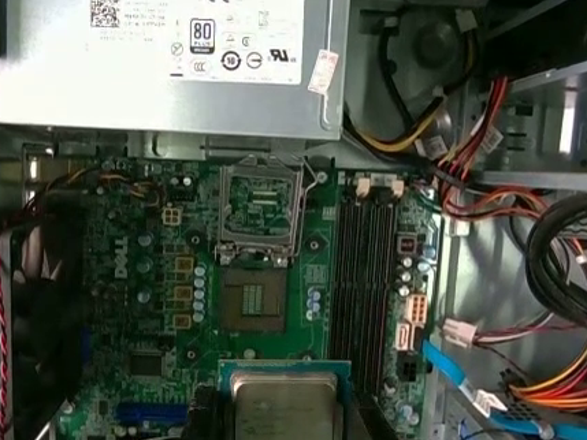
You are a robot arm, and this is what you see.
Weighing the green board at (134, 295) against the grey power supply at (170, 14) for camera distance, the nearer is the grey power supply.
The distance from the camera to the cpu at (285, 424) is 154 millimeters.
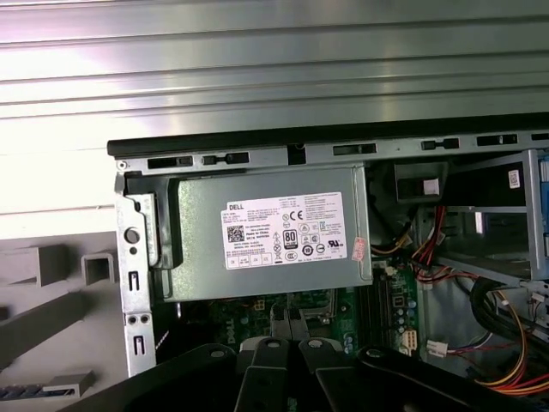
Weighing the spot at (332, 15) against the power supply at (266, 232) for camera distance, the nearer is the power supply at (266, 232).
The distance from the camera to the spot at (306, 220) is 217 millimeters.
